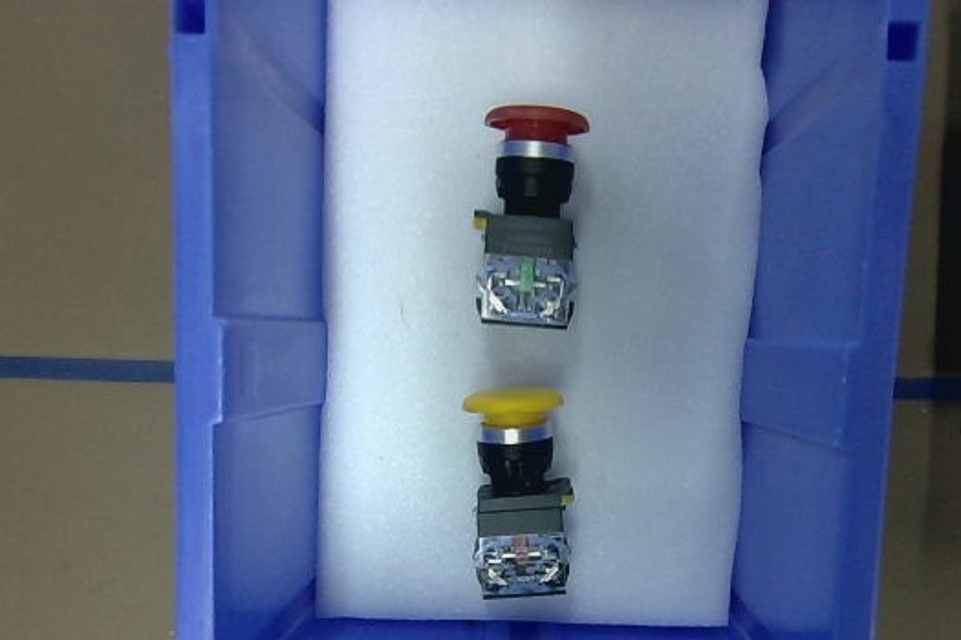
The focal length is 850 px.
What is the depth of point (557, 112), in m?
0.30
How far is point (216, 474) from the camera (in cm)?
24.5
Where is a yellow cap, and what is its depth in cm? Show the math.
Pixel: (513, 406)
Edge pixels: (464, 407), (557, 407)
Size in pixels = 557 - 464 = 93 px
Actual size ≈ 3.5 cm
Distance = focal length * actual size / size in pixels = 850 * 3.5 / 93 = 32.0 cm
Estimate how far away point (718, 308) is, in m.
0.34
